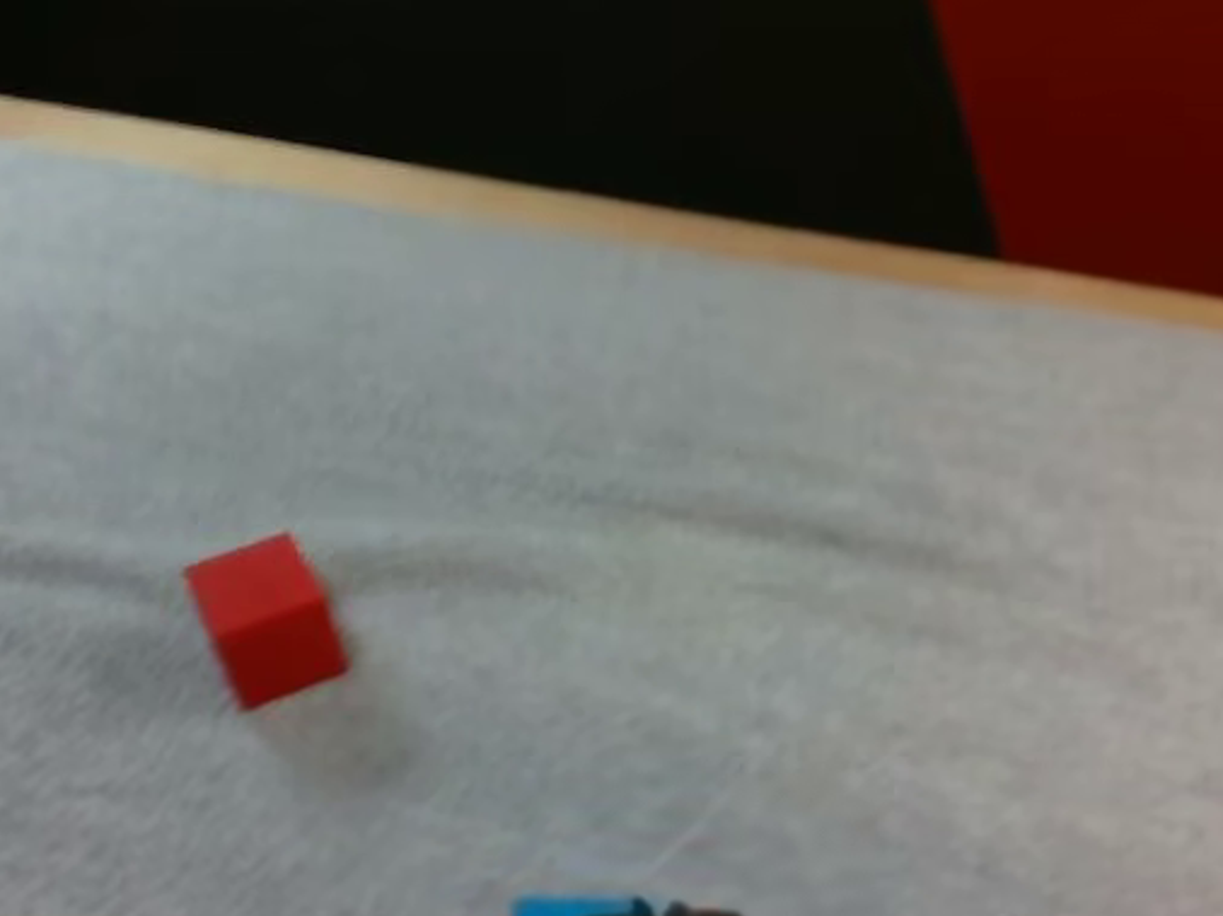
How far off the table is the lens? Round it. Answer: The lens's height over the table is 37 centimeters.
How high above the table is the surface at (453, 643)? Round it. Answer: The surface at (453, 643) is 0 centimeters above the table.
